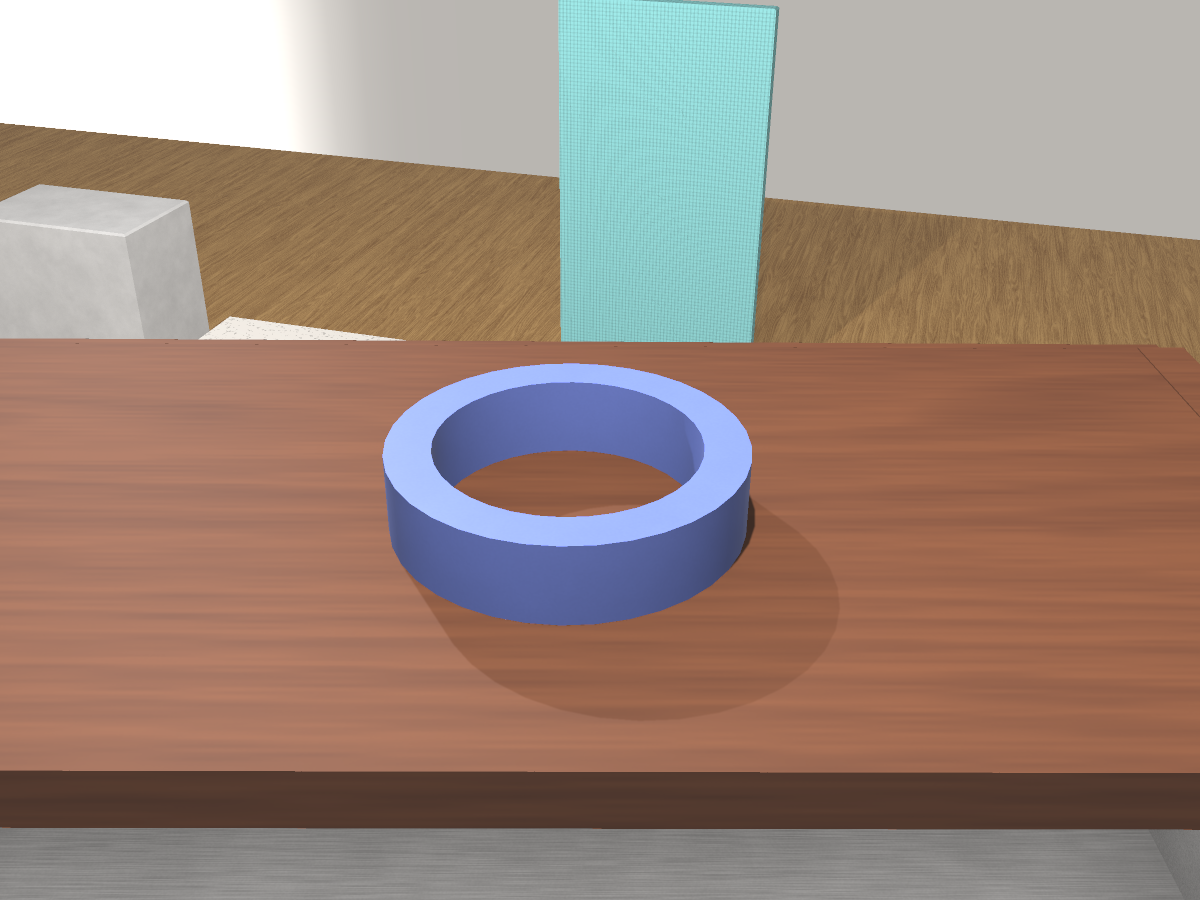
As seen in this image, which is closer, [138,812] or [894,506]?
[138,812]

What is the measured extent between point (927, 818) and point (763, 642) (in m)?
0.057

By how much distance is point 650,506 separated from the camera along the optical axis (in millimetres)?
317

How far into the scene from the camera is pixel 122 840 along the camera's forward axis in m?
0.400

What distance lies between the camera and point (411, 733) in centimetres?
27.8

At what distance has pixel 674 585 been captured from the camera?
31.7 cm

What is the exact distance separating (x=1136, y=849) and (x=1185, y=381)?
0.160 meters

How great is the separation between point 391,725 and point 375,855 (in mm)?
136

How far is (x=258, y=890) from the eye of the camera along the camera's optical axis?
1.258 feet

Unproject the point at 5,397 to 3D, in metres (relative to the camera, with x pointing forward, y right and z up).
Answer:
(0.418, -0.201, 0.018)

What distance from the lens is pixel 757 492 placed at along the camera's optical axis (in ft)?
1.210

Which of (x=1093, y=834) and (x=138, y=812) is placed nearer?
(x=138, y=812)

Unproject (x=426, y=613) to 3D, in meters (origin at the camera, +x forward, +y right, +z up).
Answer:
(0.316, -0.044, -0.042)

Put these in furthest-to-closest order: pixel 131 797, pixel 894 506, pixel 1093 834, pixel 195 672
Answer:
pixel 1093 834, pixel 894 506, pixel 195 672, pixel 131 797

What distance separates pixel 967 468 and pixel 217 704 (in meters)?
0.230

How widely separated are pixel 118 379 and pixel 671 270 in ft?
8.230

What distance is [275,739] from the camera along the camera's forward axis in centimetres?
27.6

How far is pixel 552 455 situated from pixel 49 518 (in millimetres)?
147

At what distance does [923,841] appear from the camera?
0.403 m

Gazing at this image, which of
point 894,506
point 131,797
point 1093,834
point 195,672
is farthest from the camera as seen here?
point 1093,834

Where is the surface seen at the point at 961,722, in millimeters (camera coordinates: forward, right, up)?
(283, 83, -62)

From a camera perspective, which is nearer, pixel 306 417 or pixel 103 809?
pixel 103 809

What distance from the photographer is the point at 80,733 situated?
0.277 meters
